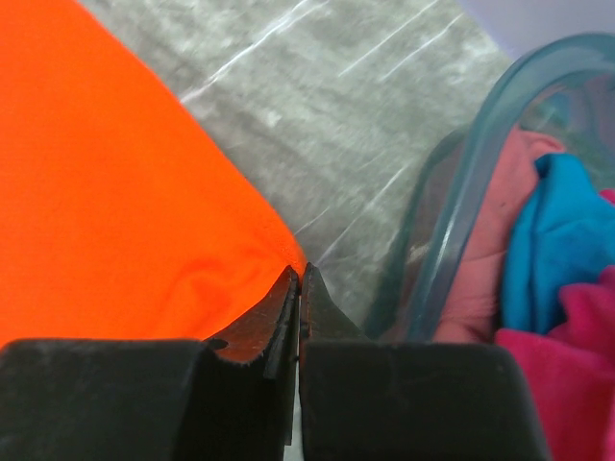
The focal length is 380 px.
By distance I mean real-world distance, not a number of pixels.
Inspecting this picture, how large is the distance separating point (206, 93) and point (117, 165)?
59 millimetres

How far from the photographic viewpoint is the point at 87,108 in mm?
183

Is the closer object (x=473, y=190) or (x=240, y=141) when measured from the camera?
(x=473, y=190)

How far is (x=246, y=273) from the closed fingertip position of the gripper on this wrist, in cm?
6.5

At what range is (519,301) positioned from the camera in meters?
0.17

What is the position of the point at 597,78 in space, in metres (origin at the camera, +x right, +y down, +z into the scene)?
(0.134, -0.071, 0.178)

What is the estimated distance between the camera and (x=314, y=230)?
226 millimetres

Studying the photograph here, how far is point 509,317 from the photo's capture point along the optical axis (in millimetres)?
164

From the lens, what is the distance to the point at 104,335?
19.4 cm

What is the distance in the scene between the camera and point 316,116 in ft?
0.72

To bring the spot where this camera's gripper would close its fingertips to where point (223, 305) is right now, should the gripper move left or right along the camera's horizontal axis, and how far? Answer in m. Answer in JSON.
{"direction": "left", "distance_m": 0.044}

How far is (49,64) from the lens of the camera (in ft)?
0.58

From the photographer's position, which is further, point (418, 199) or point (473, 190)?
point (418, 199)

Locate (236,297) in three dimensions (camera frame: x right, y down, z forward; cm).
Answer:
(-4.2, 3.7, 20.2)

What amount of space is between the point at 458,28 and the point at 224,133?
166mm

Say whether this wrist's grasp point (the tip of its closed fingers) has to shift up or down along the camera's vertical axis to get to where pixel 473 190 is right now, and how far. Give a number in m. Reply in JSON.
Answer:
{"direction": "up", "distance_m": 0.034}

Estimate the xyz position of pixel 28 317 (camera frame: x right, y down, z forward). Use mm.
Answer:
(-141, 44, 184)

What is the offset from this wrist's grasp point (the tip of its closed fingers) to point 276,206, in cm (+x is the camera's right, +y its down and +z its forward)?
(-1.7, -3.1, 6.8)

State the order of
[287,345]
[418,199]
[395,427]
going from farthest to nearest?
1. [418,199]
2. [287,345]
3. [395,427]

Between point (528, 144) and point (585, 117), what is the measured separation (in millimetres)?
70

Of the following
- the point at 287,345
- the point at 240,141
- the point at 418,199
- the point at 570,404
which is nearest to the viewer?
the point at 287,345

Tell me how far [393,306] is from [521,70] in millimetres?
150

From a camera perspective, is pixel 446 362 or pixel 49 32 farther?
pixel 49 32

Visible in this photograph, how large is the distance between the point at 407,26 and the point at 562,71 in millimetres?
99

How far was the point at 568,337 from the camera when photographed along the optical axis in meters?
0.13

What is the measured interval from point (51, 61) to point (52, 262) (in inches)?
3.79

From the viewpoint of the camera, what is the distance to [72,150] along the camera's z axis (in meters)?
0.18
